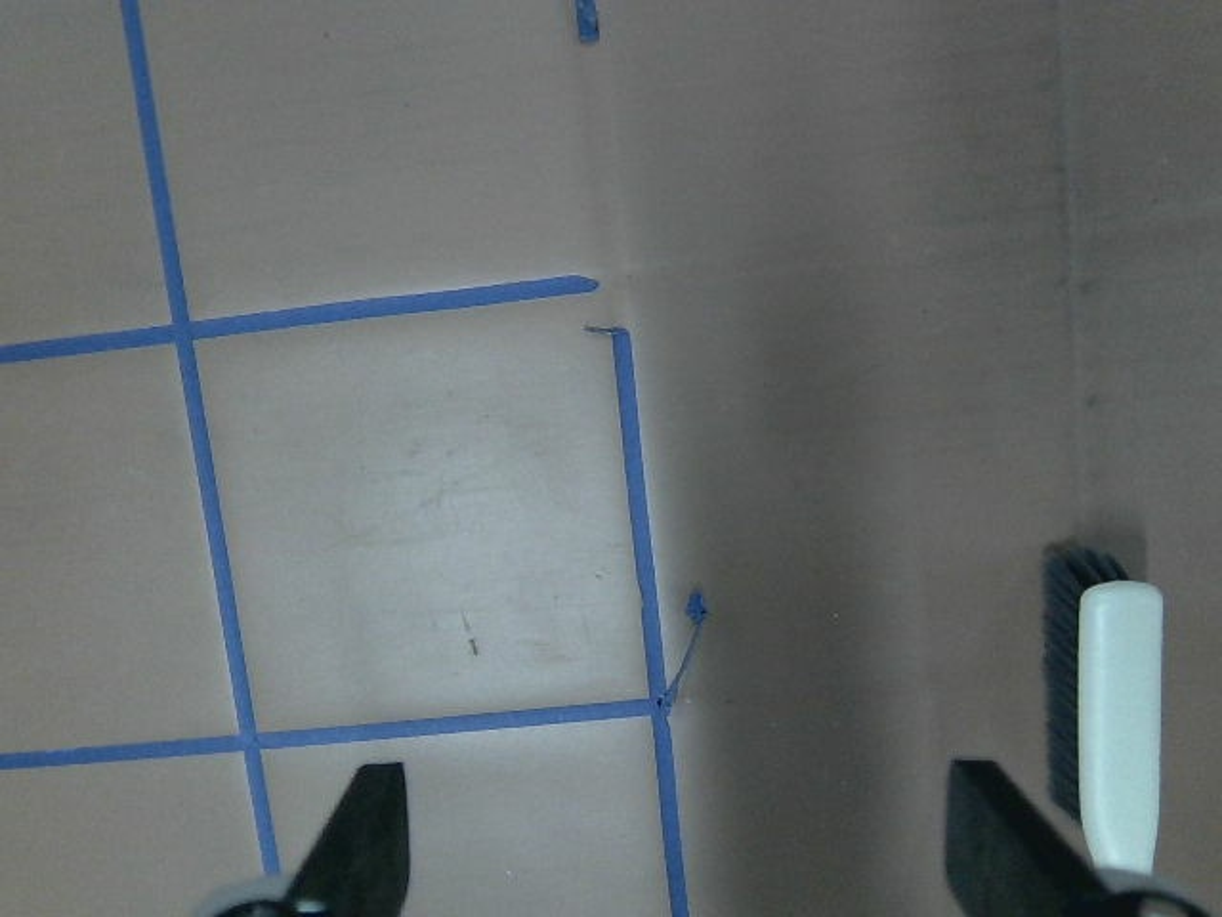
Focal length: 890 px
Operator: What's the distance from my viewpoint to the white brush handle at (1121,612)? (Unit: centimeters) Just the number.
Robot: 42.9
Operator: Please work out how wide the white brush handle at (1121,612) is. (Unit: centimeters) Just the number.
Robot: 3.8
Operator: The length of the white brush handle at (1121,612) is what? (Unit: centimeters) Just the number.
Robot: 14.7
